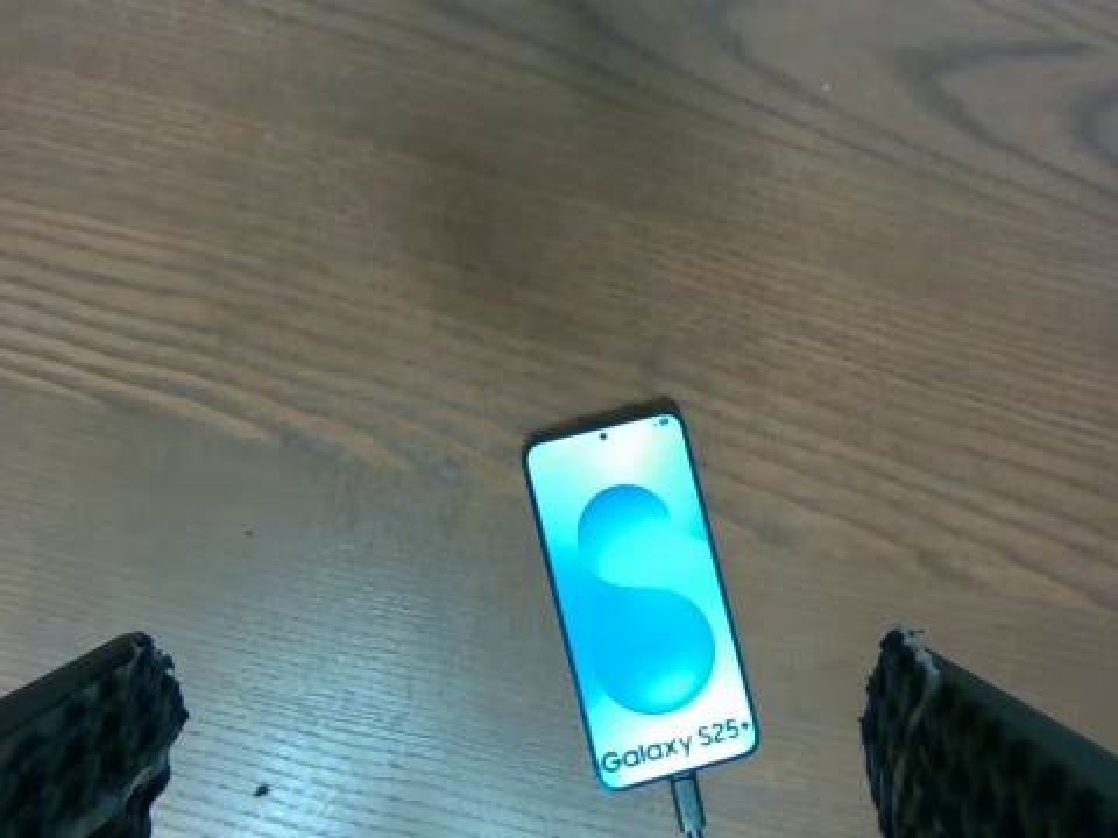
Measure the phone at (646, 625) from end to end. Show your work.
Real size ≈ 16.2 cm
Opposite edges: (595, 415), (682, 772)
Apparent size = √((682 - 595)² + (772 - 415)²) = 367 px
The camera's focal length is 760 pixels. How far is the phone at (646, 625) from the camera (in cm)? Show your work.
Depth = focal length · real size / apparent size = 760 · 16.2 / 367 = 33.5 cm
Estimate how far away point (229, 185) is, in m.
0.336
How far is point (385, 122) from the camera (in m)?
0.345
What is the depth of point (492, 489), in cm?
33.8
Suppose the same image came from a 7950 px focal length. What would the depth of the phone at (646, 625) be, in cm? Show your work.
Depth = focal length · real size / apparent size = 7950 · 16.2 / 367 = 350.9 cm
